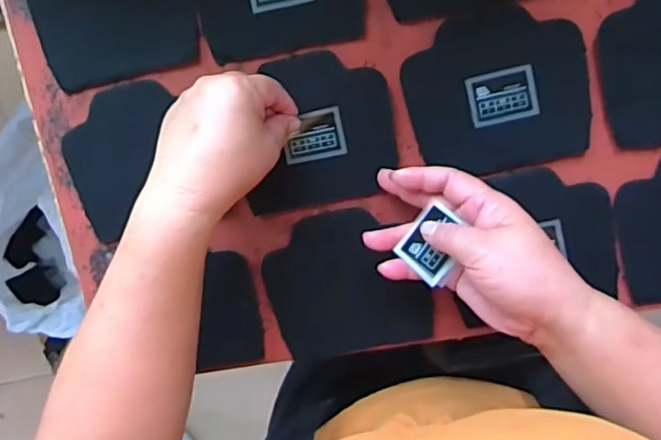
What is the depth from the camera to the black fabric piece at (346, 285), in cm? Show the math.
Edges: (277, 322), (430, 290)
Real size across the line of sight ≈ 12.7 cm
Size in the image = √((430 - 277)² + (322 - 290)²) = 156 px
Focal length ≈ 570 px
Distance from the camera = focal length · real size / size in the image = 570 · 12.7 / 156 = 46.4 cm
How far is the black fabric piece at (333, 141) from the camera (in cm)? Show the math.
Edges: (319, 51), (319, 205)
Real size across the line of sight ≈ 12.1 cm
Size in the image = 205 - 51 = 154 px
Distance from the camera = focal length · real size / size in the image = 570 · 12.1 / 154 = 44.8 cm
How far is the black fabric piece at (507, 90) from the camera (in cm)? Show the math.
Edges: (402, 88), (589, 88)
Real size across the line of sight ≈ 14.0 cm
Size in the image = 589 - 402 = 187 px
Distance from the camera = focal length · real size / size in the image = 570 · 14.0 / 187 = 42.7 cm
